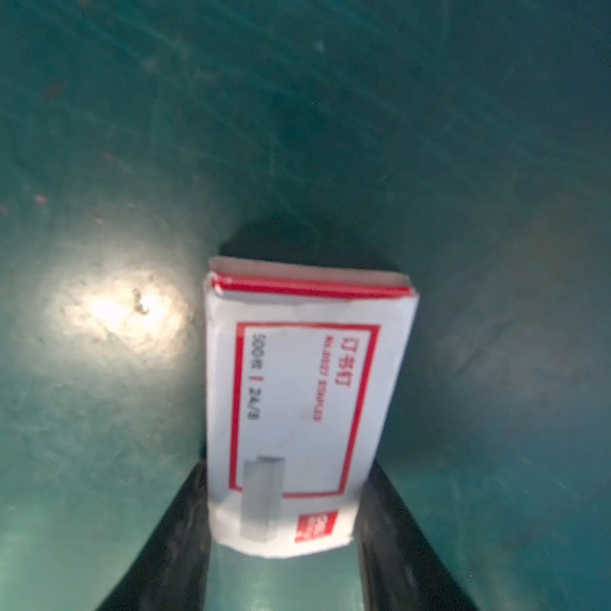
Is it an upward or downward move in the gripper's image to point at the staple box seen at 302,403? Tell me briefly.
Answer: Up, toward the staple box seen at 302,403.
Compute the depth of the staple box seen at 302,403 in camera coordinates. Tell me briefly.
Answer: 2.8 inches or so.
